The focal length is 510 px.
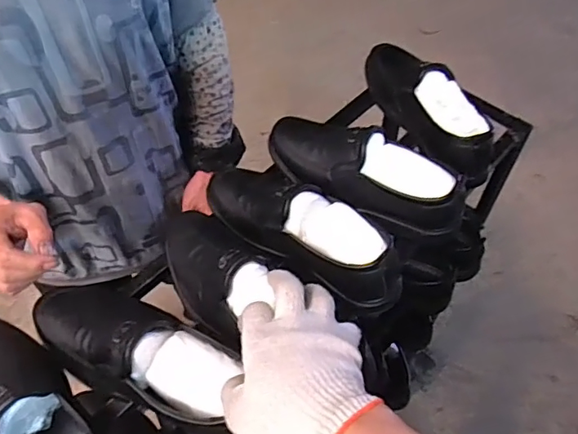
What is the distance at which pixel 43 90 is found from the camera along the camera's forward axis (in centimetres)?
65.4

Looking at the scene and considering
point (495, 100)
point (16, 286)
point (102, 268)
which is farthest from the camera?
point (495, 100)

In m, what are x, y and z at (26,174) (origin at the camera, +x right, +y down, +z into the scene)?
(-0.371, -0.061, 0.726)

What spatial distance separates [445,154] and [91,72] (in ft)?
1.55

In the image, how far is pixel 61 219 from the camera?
0.80 meters

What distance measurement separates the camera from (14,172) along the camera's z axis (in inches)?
28.42

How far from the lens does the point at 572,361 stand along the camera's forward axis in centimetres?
163.5

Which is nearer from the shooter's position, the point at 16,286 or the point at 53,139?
the point at 16,286

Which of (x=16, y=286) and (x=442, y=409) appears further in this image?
(x=442, y=409)

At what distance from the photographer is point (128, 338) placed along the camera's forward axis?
464 millimetres

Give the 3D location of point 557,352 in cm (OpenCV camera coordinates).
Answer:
(85.8, 43.1, 163.6)

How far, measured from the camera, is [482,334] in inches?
64.06

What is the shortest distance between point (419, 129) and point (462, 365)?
1188mm

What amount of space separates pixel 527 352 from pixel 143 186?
135.5 cm

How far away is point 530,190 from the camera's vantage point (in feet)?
7.00

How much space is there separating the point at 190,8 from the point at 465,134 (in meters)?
0.46

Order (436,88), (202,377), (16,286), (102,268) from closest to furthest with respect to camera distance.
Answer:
(202,377) < (16,286) < (436,88) < (102,268)

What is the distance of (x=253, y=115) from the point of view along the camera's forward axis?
7.445 ft

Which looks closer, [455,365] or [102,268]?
[102,268]

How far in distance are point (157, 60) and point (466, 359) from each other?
135.5 centimetres

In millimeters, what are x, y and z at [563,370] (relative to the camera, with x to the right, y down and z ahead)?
(866, 485, 1617)

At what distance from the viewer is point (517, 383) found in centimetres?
159.9

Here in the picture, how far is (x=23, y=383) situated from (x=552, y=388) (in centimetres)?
159.5
